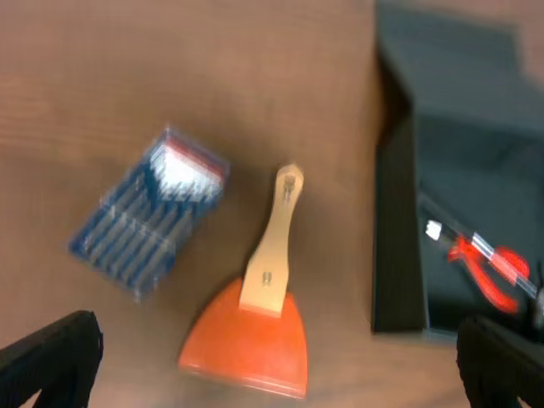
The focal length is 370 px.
### Forward gap along the gripper's pointing direction between gripper tips and the orange scraper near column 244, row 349 in meters? No need to be exact.
0.13 m

### Which way is the orange scraper from the fingertips, left or right, and how far in meters? No need to be exact.
Left by 0.03 m

### According to the camera on the gripper, do we move up or down to point at the orange scraper?
Down

